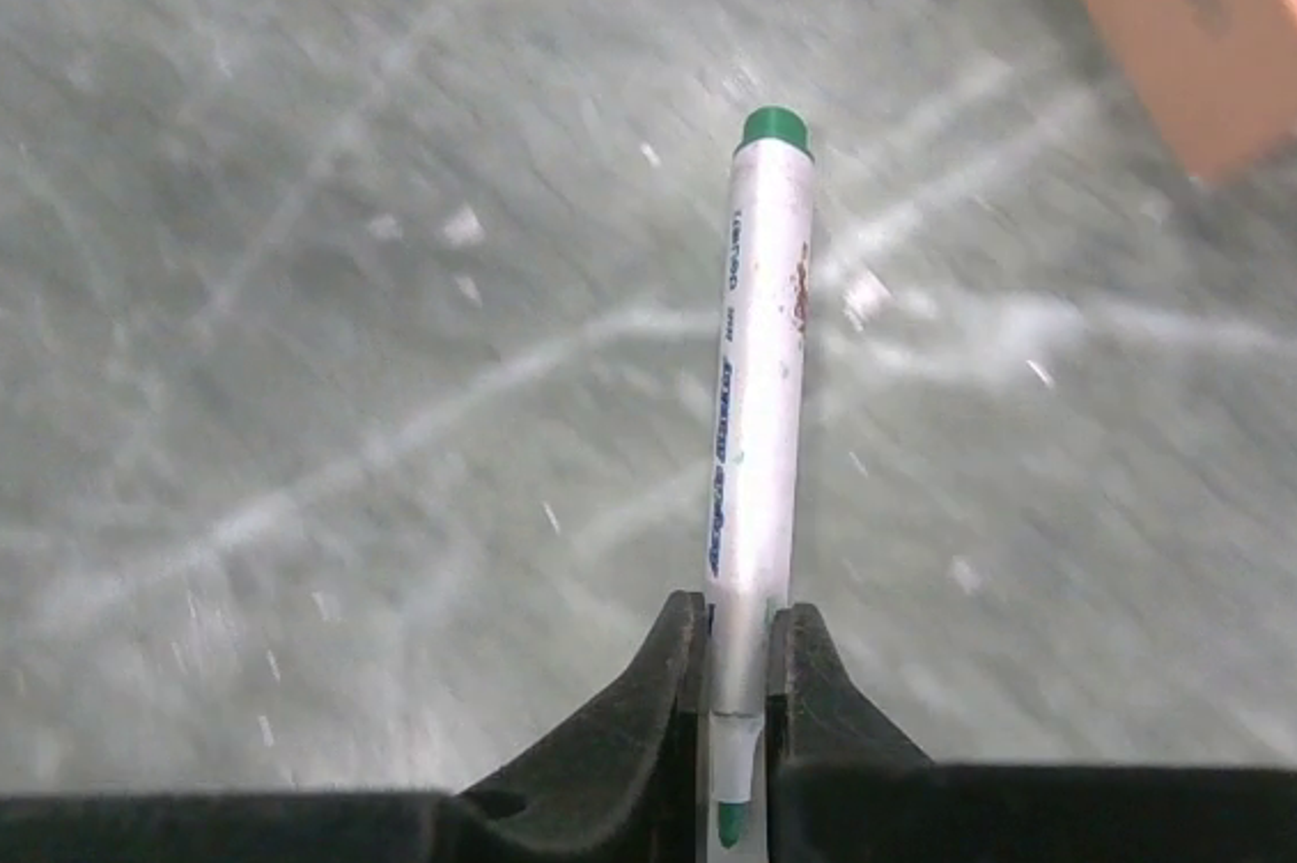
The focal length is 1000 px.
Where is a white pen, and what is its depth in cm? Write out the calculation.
Pixel: (772, 180)
Opposite edges: (715, 474), (795, 479)
Apparent size = √((795 - 715)² + (479 - 474)²) = 80 px
Actual size ≈ 1.2 cm
Depth = focal length × actual size / apparent size = 1000 × 1.2 / 80 = 15.0 cm
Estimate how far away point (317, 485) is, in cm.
16.1
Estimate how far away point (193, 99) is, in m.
0.16
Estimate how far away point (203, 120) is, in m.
0.16
